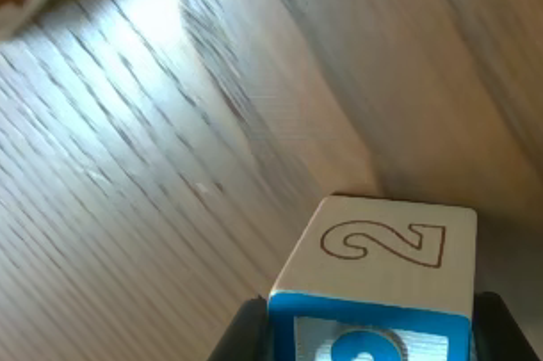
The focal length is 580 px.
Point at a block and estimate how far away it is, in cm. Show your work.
Position in the image: (371, 296)
Edges: (271, 316), (468, 332)
Apparent size = sqrt((468 - 271)^2 + (332 - 316)^2) = 198 px
True size ≈ 2.7 cm
Depth = focal length * true size / apparent size = 580 * 2.7 / 198 = 7.9 cm
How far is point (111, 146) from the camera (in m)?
0.120
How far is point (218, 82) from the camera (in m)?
0.108
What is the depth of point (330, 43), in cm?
10.1
